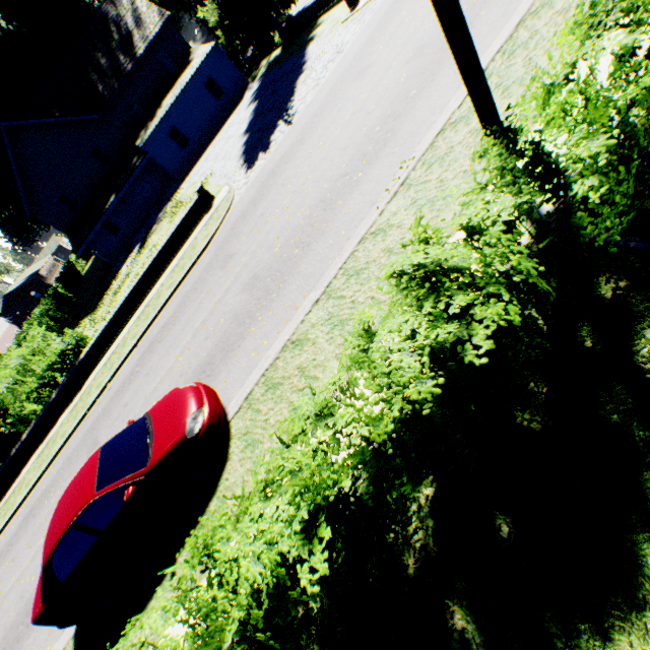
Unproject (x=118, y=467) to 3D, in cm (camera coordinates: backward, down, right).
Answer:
(-595, 261, -378)

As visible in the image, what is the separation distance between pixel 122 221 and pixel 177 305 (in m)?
24.9

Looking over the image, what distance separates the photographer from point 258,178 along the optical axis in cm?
1339

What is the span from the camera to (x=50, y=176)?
90.4 feet

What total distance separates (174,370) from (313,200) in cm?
653

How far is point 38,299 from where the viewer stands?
6781 cm

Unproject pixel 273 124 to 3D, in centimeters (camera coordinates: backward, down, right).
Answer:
(-1585, -978, -250)

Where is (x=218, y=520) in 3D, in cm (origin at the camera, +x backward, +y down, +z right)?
(-342, 206, -112)

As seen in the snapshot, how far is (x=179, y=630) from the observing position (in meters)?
4.97

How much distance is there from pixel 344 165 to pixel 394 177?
7.63 feet

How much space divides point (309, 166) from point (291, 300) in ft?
17.9

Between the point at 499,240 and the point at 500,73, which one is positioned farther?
the point at 500,73

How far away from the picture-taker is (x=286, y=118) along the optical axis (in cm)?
1462

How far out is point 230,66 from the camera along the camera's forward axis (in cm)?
2684

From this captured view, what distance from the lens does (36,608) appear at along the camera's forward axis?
593 centimetres

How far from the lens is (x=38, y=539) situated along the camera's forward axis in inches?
423

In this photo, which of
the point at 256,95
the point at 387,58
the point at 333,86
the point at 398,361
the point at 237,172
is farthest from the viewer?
the point at 256,95

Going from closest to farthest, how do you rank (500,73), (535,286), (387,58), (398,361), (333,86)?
(398,361)
(535,286)
(500,73)
(387,58)
(333,86)

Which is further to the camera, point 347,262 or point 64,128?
point 64,128

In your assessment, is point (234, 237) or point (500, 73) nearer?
point (500, 73)

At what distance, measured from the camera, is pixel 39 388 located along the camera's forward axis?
16.2 metres

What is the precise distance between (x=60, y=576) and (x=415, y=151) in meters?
10.6

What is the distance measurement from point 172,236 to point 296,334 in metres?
12.5
